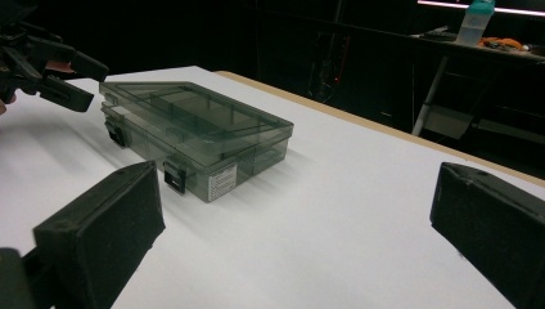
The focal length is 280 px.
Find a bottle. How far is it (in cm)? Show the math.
Location: (469, 39)
Edges: (464, 15), (485, 26)
Size in pixels = sqrt((485 - 464)^2 + (26 - 15)^2) = 24 px
Physical size ≈ 8.7 cm
Distance from the camera = focal length * physical size / size in pixels = 280 * 8.7 / 24 = 101.5 cm
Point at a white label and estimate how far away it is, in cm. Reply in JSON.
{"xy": [221, 180], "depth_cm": 25.9}
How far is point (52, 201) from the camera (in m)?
0.24
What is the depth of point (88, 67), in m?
0.34
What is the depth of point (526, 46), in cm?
119.2
